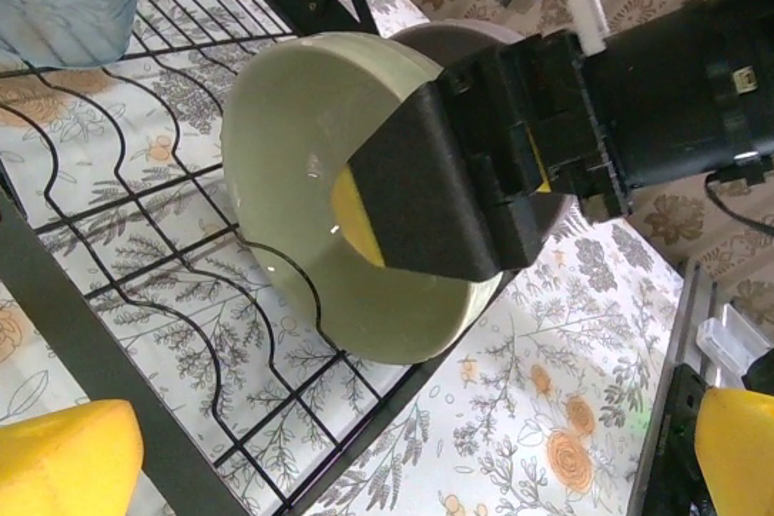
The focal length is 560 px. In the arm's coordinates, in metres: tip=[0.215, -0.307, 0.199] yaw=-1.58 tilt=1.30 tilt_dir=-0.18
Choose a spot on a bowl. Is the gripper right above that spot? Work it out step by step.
Bowl: pixel (300, 148)
Where the gripper would land: below the picture
Gap right in the picture ≈ -0.004 m
Gap up in the picture ≈ 0.188 m
Picture right, in the arm's axes = (cos(yaw), sin(yaw)) = (cos(-1.58), sin(-1.58)) = (-0.009, -1.000)
Picture up, in the arm's axes = (-sin(yaw), cos(yaw)) = (1.000, -0.009)
Move = gap right × picture right + gap up × picture up = -0.004 × (-0.009, -1.000) + 0.188 × (1.000, -0.009) = (0.188, 0.002) m
New position = tip + move = (0.215, -0.307) + (0.188, 0.002) = (0.403, -0.305) m
Distance to move = √(0.188² + 0.002²) = 0.188 m
Lined up (within 0.02 m)? 0.188 ≥ 0.02, so no
